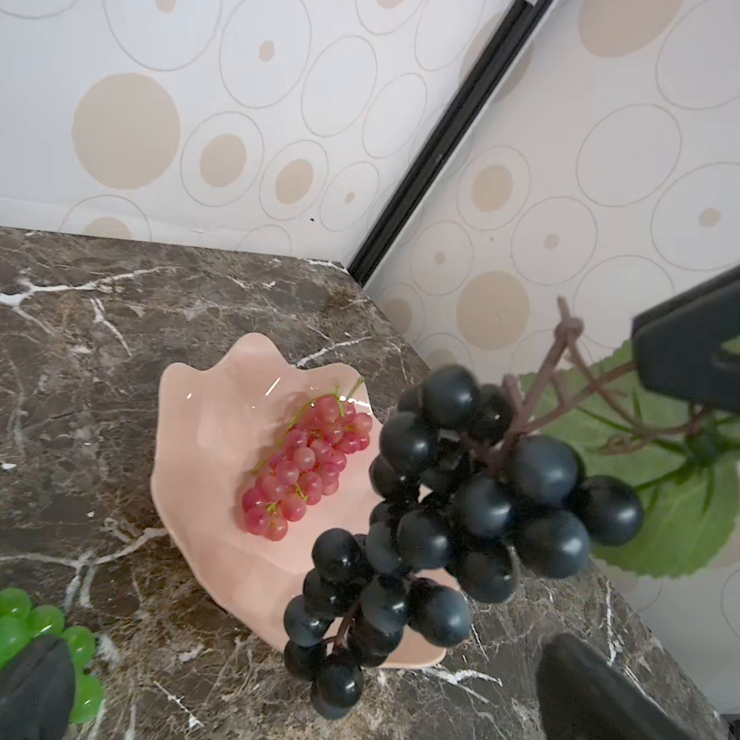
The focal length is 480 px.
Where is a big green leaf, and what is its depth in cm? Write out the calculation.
Pixel: (692, 503)
Edge pixels: (637, 573), (729, 460)
Span in pixels = sqrt((729 - 637)^2 + (573 - 460)^2) = 146 px
Actual span ≈ 3.6 cm
Distance from the camera = focal length * actual span / span in pixels = 480 * 3.6 / 146 = 11.8 cm
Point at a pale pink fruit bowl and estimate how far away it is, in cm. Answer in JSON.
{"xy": [225, 411], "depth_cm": 37.6}
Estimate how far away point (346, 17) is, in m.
0.501
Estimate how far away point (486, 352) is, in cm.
70.3
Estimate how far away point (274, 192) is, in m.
0.618
